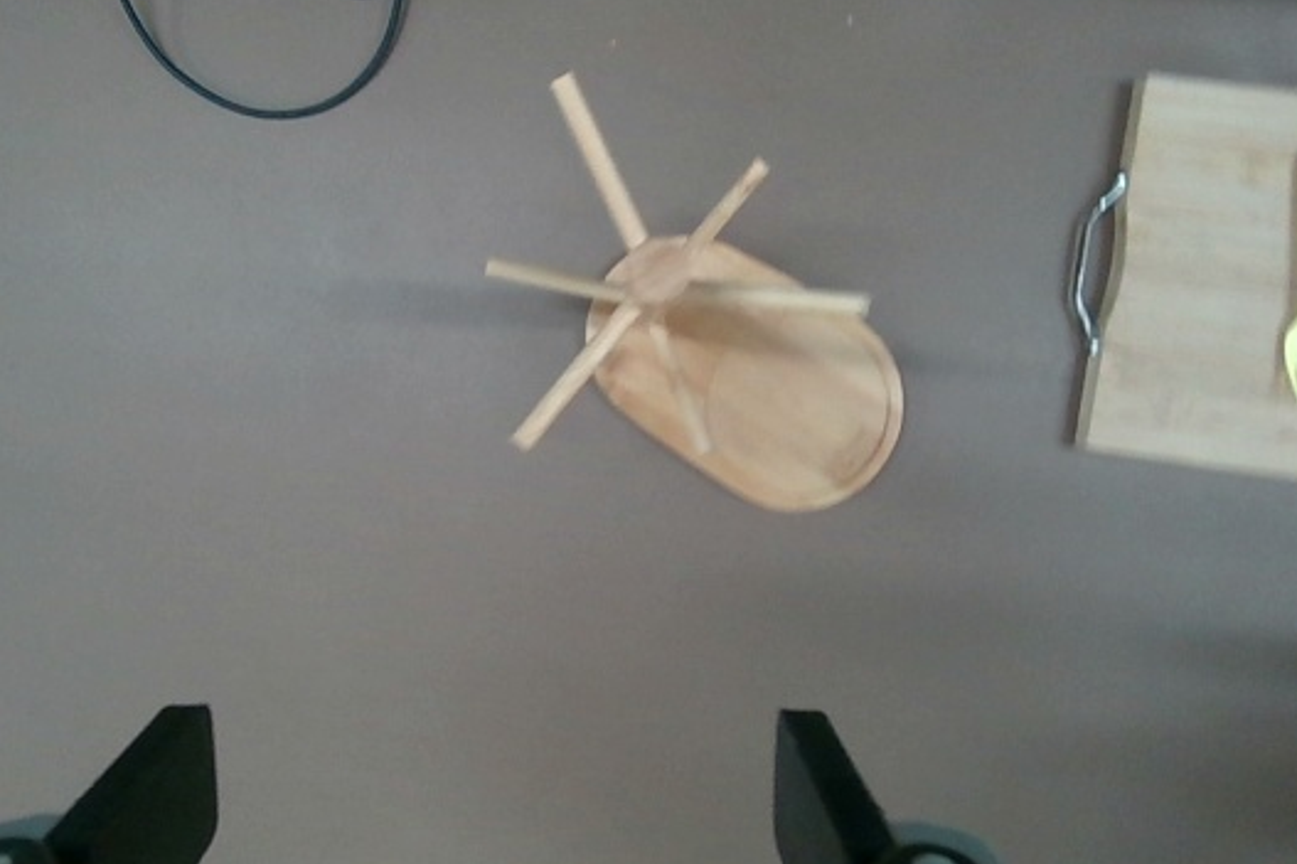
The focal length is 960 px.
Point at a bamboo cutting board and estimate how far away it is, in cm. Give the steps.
Pixel: (1182, 387)
Edges: (1204, 467), (1245, 87)
Apparent span = √((1245 − 1204)² + (467 − 87)²) = 382 px
True span ≈ 23.9 cm
Distance = focal length × true span ÷ apparent span = 960 × 23.9 ÷ 382 = 60.1 cm
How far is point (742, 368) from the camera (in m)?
0.63
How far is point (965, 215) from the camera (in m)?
0.62
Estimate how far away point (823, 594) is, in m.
0.64
